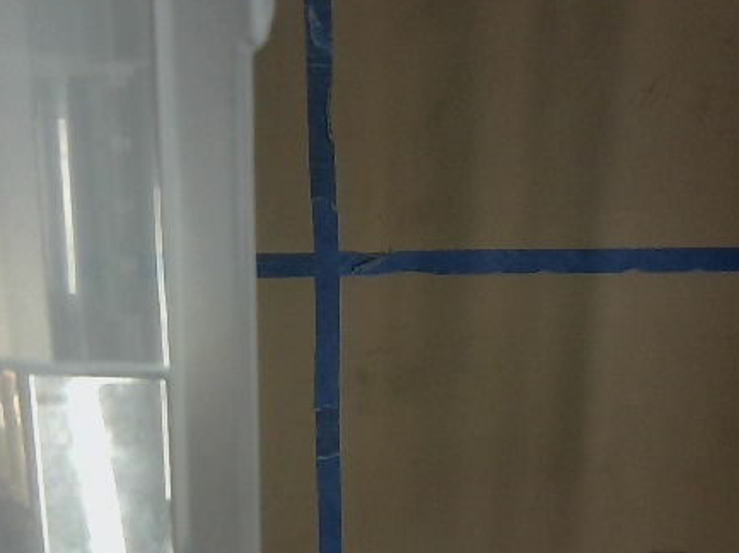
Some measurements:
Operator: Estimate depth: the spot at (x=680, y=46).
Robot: 30.1 cm
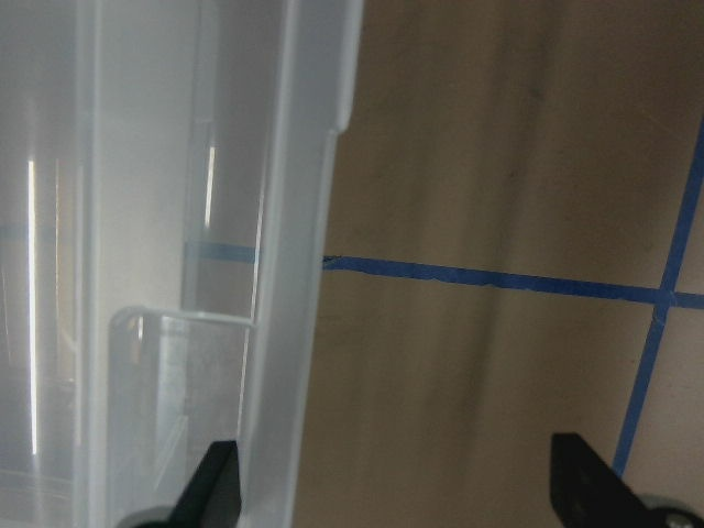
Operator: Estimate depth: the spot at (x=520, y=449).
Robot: 35.7 cm
